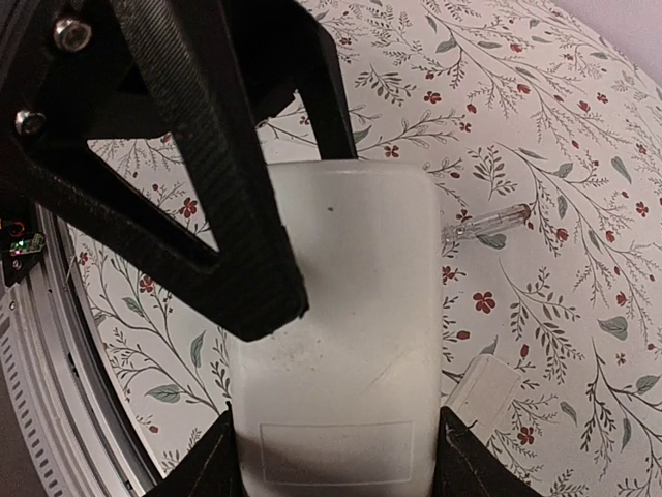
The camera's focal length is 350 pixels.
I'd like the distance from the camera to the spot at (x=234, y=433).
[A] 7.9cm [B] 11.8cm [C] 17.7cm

[A] 7.9cm

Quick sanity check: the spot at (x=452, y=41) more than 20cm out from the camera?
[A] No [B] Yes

[B] Yes

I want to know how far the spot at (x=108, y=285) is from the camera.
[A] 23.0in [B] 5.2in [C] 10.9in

[C] 10.9in

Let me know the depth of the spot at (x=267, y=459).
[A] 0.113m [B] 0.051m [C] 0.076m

[C] 0.076m

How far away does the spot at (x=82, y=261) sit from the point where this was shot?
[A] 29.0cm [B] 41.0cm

[A] 29.0cm

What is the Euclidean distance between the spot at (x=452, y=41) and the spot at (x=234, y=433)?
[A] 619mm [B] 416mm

[B] 416mm

